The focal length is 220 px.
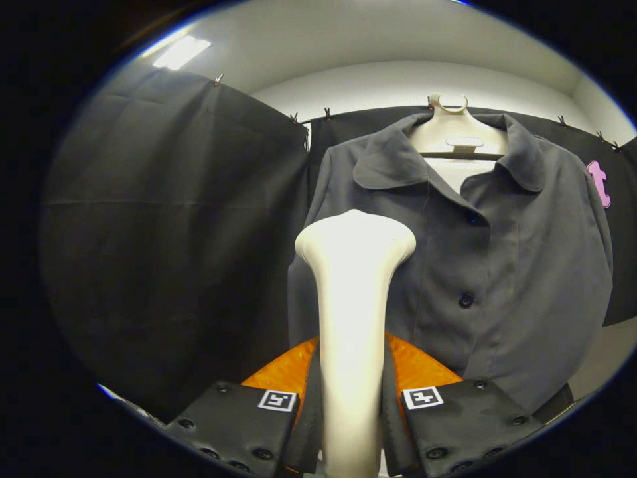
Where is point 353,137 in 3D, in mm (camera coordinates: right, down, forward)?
(168, -625, 1040)

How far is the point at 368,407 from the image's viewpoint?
0.07 m

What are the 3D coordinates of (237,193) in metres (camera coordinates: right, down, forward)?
(-0.305, -0.192, 0.753)

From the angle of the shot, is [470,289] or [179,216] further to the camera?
[179,216]

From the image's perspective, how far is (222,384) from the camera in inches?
2.62

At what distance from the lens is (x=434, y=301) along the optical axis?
18.7 centimetres

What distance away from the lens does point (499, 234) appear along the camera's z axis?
16.5 cm

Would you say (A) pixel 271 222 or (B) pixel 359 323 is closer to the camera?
(B) pixel 359 323

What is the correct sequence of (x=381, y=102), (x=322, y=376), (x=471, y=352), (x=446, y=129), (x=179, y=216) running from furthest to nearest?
(x=381, y=102), (x=179, y=216), (x=446, y=129), (x=471, y=352), (x=322, y=376)

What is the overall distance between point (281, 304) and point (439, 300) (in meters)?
0.77

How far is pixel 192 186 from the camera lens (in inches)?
23.33

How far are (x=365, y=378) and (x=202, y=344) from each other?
26.58 inches

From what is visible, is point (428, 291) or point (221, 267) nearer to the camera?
point (428, 291)

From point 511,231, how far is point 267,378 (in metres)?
0.25

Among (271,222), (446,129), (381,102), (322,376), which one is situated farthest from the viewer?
(381,102)

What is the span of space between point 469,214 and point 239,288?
707mm

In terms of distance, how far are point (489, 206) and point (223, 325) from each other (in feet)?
2.51

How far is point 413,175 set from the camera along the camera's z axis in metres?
0.21

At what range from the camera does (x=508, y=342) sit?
0.431 feet

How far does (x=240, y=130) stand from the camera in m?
0.78

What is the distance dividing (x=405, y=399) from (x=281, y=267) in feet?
2.84

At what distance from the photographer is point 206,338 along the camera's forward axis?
0.56m

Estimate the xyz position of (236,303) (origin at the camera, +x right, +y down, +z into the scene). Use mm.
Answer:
(-287, 246, 677)
